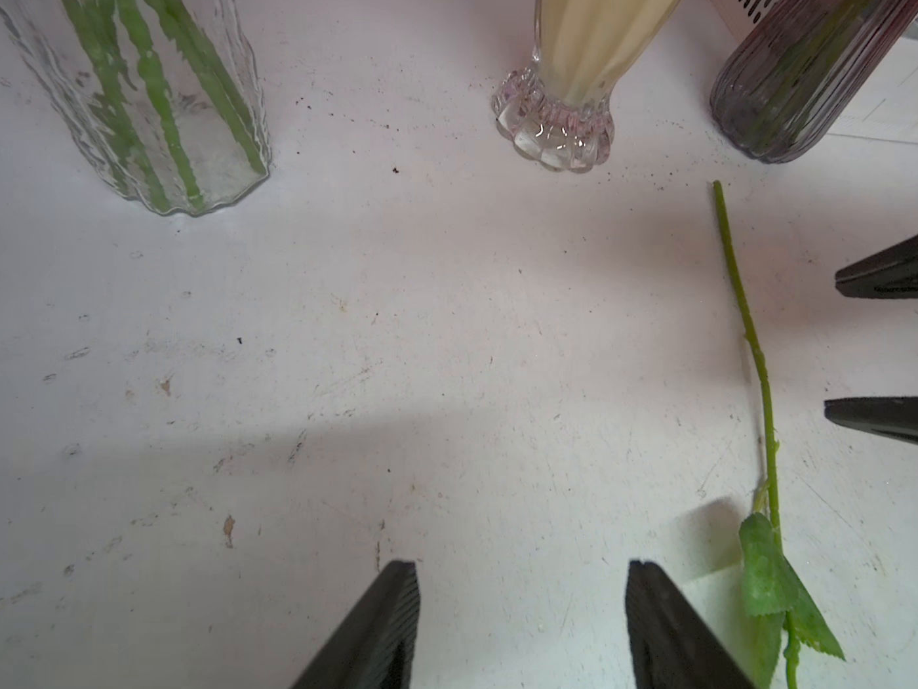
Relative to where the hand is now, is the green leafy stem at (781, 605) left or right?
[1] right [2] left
[1]
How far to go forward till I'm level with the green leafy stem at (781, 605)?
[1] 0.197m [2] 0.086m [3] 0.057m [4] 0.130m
[3]
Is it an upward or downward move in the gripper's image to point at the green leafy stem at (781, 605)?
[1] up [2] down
[2]
